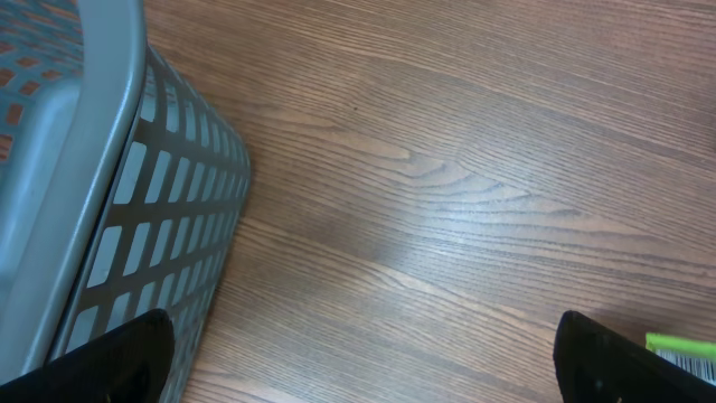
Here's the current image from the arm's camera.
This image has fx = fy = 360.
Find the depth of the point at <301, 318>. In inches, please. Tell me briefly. I'd say 15.2 inches.
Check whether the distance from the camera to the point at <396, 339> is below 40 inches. yes
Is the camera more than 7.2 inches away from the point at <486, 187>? yes
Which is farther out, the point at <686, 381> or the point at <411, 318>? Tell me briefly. The point at <411, 318>, it's more distant.
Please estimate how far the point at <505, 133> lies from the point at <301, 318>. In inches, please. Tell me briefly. Somewhere around 11.4 inches.
